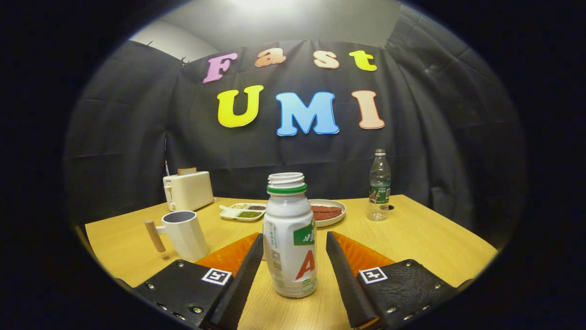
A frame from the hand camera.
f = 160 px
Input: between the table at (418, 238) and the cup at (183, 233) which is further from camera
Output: The table.
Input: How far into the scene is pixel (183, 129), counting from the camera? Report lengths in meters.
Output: The depth is 0.942 meters.
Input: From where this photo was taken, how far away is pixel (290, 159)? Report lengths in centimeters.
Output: The camera is 84.0 centimeters from pixel (290, 159).
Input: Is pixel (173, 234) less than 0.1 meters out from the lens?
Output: No
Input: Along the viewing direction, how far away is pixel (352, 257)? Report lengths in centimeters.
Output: Depth: 9.0 centimeters.
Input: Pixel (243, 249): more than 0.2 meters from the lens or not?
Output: No
